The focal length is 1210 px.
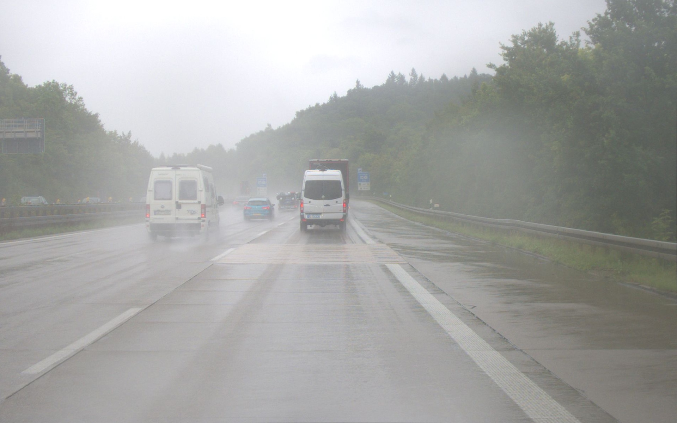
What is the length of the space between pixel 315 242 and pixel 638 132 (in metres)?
15.1

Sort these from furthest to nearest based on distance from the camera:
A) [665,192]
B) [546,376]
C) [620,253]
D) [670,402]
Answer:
[665,192] > [620,253] > [546,376] > [670,402]

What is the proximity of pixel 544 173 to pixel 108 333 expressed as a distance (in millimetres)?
41554

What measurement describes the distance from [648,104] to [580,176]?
569cm

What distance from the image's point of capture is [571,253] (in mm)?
27541

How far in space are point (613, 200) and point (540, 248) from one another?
13.1 m

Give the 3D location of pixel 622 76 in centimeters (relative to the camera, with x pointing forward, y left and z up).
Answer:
(4112, -974, 441)

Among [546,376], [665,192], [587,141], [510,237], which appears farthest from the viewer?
[587,141]

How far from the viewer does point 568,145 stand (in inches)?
1855

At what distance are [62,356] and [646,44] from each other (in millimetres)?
34087

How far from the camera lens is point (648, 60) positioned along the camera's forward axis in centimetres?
4193

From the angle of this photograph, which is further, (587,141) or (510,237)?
(587,141)

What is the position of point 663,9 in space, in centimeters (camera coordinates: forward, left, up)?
(4328, -1171, 705)

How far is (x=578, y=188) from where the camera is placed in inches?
1972

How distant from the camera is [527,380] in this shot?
32.5 ft

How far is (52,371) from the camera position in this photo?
404 inches

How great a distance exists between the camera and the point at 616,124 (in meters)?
42.5

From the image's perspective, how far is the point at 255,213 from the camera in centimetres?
7279

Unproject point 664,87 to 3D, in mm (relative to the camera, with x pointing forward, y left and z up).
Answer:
(40431, -10996, 3972)

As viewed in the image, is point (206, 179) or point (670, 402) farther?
point (206, 179)

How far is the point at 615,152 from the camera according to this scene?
135 ft

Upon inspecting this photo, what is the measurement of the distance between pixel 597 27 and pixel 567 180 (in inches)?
288

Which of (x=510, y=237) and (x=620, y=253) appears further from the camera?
(x=510, y=237)
